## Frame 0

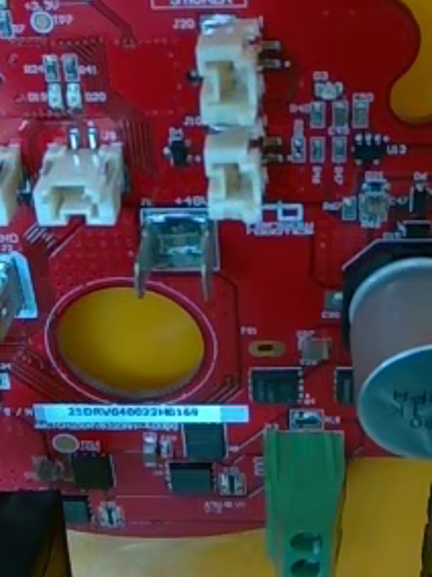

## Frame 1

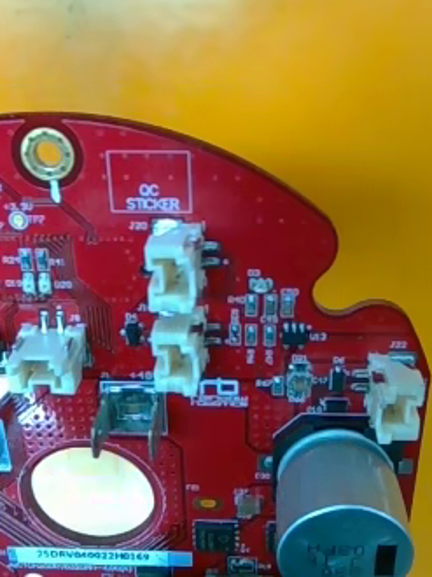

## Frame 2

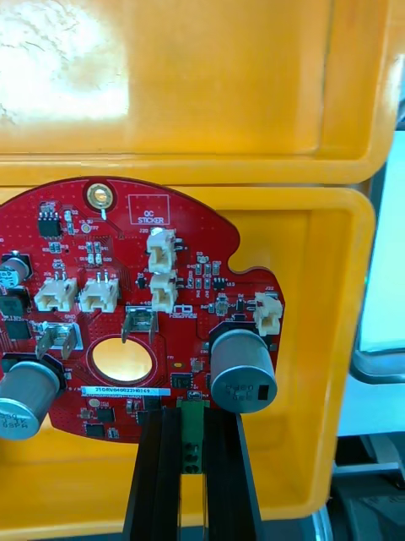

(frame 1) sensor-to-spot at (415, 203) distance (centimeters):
14.6
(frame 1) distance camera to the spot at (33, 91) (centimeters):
14.4
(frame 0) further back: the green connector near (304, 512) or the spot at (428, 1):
green connector near (304, 512)
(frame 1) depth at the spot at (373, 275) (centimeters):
15.2
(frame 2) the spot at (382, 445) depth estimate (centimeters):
64.4
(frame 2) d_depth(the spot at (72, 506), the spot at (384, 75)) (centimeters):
10.5
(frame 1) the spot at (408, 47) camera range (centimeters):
13.5
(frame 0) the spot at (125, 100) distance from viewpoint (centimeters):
8.1
